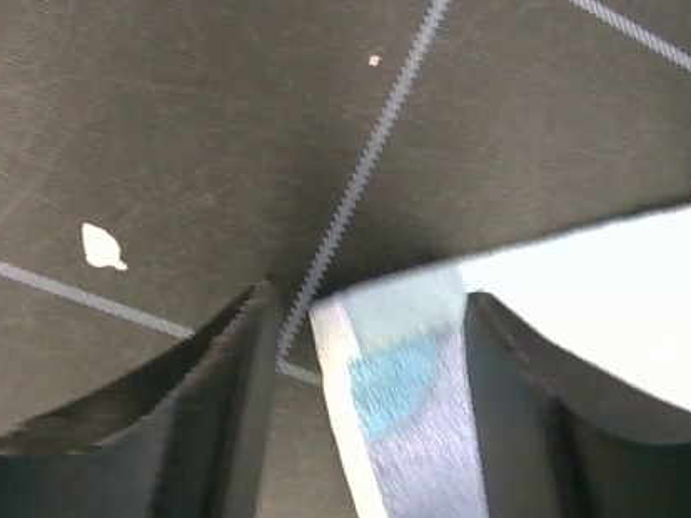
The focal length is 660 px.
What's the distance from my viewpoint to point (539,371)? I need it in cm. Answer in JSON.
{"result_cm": 9.6}
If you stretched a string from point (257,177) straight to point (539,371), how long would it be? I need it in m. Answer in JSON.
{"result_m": 0.078}
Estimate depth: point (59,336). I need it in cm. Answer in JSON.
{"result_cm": 15.0}
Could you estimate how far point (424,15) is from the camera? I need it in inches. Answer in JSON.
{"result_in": 5.7}
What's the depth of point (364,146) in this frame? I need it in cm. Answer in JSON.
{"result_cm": 14.9}
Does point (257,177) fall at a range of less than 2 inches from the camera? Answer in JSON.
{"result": false}
